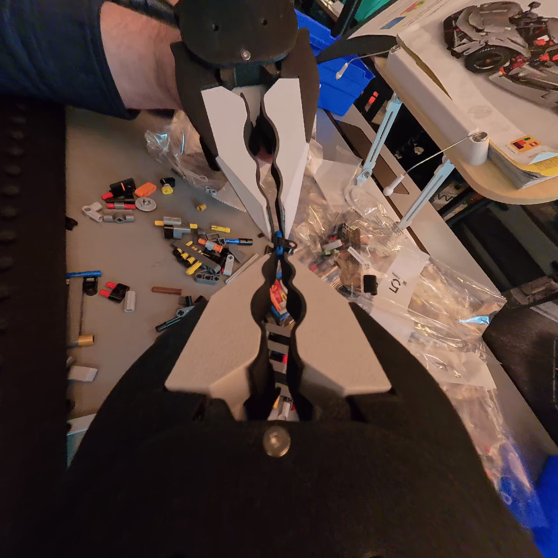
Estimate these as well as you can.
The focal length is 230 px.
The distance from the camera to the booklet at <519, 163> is 20.9 cm.
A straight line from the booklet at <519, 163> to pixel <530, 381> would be 31.6 cm long.
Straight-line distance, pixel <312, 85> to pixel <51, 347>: 23.5 cm.
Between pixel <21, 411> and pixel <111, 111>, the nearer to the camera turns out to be pixel <21, 411>.
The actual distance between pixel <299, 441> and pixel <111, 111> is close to 31.0 cm.
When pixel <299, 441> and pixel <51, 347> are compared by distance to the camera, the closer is pixel <299, 441>.
